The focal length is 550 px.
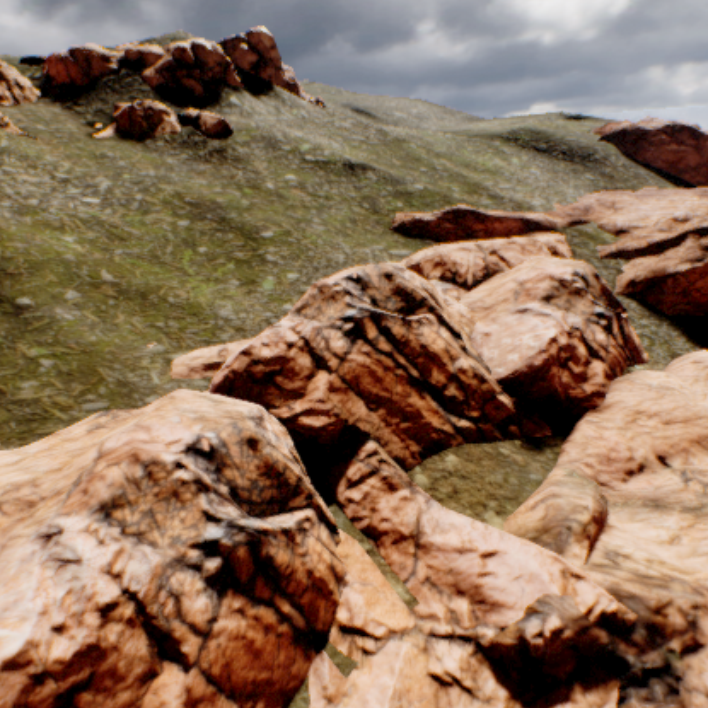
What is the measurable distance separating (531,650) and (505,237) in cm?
4475

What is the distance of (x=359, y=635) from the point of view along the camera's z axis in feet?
65.0

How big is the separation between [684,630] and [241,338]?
1115 inches

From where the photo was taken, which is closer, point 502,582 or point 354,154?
point 502,582

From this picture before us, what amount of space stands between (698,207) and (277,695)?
67.3 m

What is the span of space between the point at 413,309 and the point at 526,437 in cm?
1007

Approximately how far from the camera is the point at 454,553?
22647 millimetres

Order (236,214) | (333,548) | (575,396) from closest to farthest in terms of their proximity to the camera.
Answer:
1. (333,548)
2. (575,396)
3. (236,214)

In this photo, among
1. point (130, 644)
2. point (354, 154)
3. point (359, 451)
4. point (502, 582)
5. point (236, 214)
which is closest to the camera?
point (130, 644)

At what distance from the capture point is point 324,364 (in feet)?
94.0

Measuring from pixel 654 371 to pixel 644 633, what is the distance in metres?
21.3

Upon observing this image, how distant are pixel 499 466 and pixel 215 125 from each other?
5166cm

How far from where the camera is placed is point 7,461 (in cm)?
2320

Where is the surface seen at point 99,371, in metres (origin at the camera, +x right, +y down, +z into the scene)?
(-14.14, 1.08, 30.56)

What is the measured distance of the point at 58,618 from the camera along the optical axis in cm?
1354

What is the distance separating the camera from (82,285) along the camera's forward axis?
121 feet

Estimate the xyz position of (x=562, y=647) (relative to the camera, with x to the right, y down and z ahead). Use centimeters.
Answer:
(766, 1077, 1875)

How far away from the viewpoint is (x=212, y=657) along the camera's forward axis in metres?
15.3

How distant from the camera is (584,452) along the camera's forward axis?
30005 mm

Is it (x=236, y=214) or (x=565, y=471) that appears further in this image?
(x=236, y=214)

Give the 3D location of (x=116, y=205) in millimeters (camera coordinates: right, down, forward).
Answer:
(-20421, -12456, 49258)

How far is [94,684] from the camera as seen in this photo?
1352 centimetres
